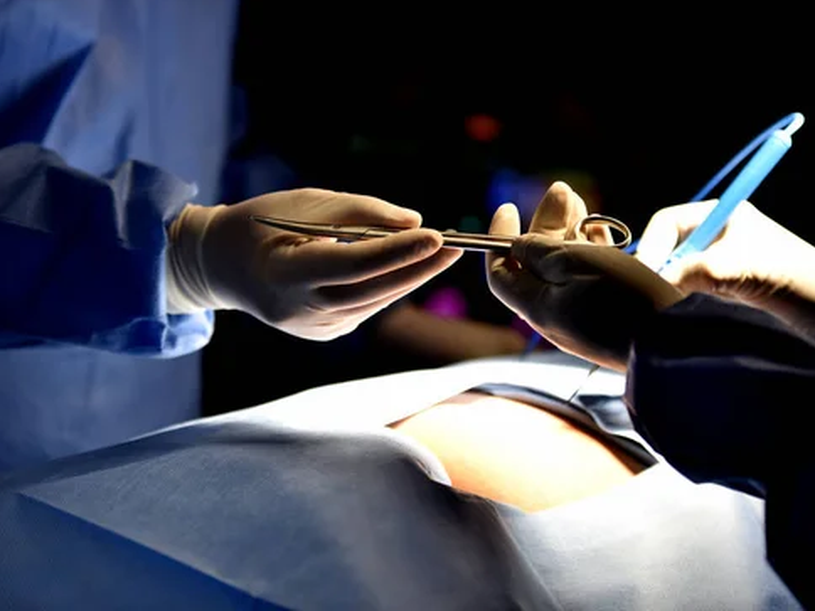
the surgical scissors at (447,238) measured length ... 0.20 meters.
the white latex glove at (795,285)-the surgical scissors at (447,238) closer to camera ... The surgical scissors.
